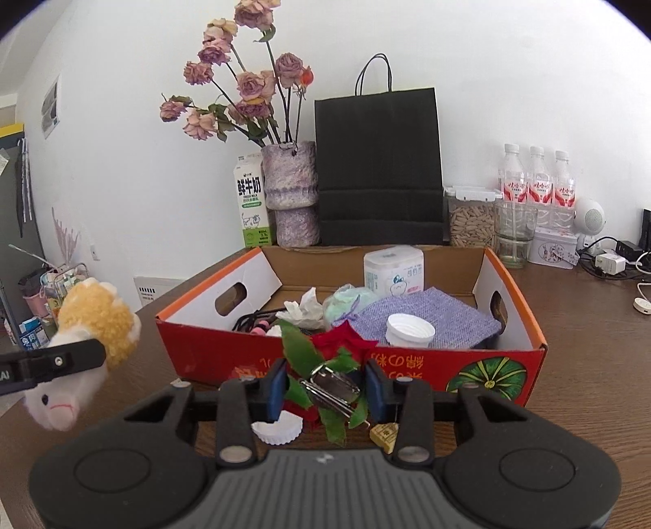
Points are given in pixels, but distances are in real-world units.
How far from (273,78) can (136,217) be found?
86.2cm

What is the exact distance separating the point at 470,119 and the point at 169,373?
2.296 feet

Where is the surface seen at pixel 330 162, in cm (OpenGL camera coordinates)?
(0.9, 26.4, -57.0)

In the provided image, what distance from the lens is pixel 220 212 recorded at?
851 millimetres

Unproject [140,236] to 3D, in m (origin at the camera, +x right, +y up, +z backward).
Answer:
(-0.753, 0.231, -1.045)

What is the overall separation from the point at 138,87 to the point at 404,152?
101.2 cm

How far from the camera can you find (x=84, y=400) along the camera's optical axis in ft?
0.468

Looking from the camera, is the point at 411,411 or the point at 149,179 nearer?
the point at 411,411

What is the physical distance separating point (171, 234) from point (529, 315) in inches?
42.36

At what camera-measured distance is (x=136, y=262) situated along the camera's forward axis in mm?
1123

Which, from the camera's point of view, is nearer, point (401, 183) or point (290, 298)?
point (290, 298)

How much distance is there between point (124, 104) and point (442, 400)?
134.6 centimetres

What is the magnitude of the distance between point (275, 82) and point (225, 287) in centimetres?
41.7

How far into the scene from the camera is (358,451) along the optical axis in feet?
0.187

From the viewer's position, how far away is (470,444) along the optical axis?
0.182 feet

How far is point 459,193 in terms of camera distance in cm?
49.5

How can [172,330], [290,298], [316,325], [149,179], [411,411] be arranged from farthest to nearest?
[149,179]
[290,298]
[316,325]
[172,330]
[411,411]

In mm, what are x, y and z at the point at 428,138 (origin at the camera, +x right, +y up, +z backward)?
(185, 281, -475)

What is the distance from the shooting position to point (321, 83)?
23.24 inches

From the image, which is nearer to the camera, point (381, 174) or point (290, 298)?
point (290, 298)

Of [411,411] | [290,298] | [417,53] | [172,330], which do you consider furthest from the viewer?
[417,53]

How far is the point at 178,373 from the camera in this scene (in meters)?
0.280

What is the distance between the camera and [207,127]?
52.6cm
